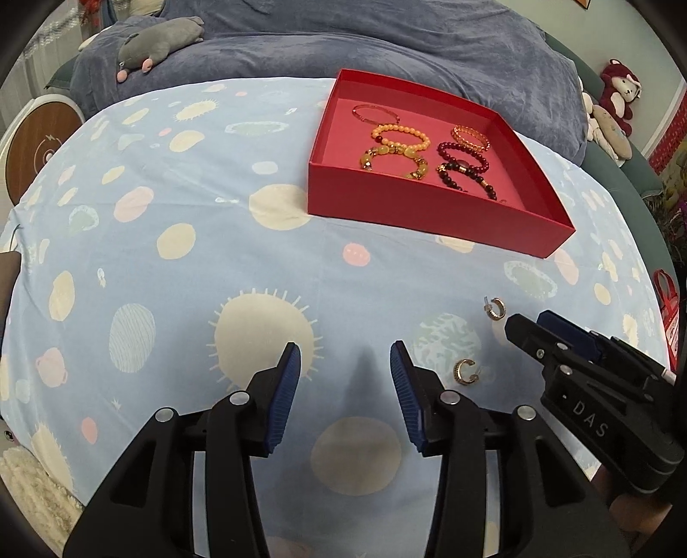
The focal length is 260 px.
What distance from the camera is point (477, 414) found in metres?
0.065

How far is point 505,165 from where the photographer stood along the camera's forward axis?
0.282 meters

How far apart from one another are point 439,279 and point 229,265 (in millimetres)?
147

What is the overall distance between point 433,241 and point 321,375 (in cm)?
13.1

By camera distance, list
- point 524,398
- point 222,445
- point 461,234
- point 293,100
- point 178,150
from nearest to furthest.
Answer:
point 222,445, point 524,398, point 461,234, point 178,150, point 293,100

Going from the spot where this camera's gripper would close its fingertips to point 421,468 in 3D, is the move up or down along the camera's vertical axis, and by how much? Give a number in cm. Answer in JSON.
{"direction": "down", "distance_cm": 7.5}

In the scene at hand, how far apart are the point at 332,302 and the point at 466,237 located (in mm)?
125

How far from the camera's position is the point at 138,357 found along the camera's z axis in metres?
0.125

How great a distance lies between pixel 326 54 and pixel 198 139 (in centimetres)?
66.5

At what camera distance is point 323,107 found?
11.38 inches

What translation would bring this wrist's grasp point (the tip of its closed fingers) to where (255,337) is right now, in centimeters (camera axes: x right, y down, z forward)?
(-5.2, -0.1, 1.6)

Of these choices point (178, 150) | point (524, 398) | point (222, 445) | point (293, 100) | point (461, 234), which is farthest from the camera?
point (293, 100)

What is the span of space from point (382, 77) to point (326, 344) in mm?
337

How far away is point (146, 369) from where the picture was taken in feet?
0.405

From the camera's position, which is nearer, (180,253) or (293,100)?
(180,253)

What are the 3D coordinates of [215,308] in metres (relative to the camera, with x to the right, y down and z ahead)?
(-0.080, 0.019, 0.151)

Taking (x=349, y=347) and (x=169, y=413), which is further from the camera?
(x=349, y=347)

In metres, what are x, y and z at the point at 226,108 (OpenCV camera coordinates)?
(-0.156, -0.227, 0.273)

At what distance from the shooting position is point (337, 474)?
4.52 inches

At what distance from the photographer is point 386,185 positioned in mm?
164

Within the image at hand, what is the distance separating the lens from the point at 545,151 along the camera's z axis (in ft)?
1.226

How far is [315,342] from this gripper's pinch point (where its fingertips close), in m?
0.026

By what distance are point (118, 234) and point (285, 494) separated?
23.2cm

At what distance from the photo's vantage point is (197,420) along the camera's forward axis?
7.1 cm

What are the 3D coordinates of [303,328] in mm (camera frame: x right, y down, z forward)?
(-24, 29, 154)

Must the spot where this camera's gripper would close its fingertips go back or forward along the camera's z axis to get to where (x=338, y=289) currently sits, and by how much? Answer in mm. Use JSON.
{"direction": "forward", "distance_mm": 39}
